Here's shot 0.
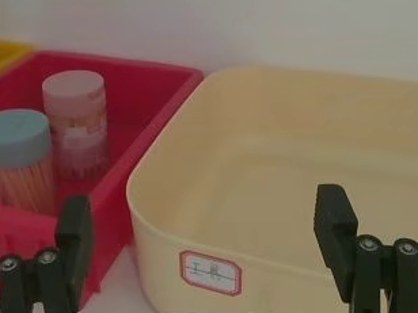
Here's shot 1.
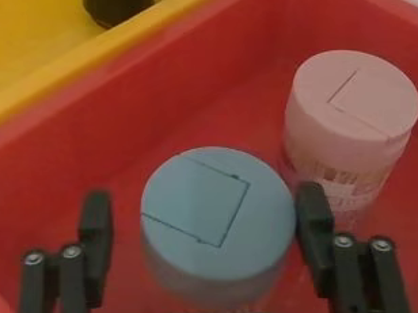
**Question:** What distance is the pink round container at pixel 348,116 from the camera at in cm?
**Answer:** Around 20.0 cm

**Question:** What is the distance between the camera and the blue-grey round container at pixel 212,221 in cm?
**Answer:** Around 16.7 cm

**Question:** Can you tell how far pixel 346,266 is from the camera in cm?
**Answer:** Around 15.0 cm

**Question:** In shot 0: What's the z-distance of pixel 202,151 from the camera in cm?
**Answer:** Around 44.7 cm

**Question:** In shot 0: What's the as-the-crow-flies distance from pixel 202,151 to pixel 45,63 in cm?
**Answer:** Around 18.5 cm

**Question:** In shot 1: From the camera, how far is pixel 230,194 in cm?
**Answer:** Around 17.3 cm

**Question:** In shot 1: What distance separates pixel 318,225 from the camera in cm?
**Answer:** Around 16.5 cm

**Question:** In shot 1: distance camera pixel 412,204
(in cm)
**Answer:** Around 26.8 cm

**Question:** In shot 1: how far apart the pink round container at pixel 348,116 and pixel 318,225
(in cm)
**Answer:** Around 5.3 cm

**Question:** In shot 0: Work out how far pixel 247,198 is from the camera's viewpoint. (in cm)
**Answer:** Around 43.0 cm

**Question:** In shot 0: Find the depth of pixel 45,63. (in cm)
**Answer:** Around 50.6 cm

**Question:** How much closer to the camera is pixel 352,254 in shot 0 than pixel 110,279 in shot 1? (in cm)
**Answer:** 8.0 cm

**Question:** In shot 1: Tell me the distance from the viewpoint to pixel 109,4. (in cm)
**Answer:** Around 32.6 cm

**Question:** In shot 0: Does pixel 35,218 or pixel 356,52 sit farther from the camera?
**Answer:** Pixel 356,52

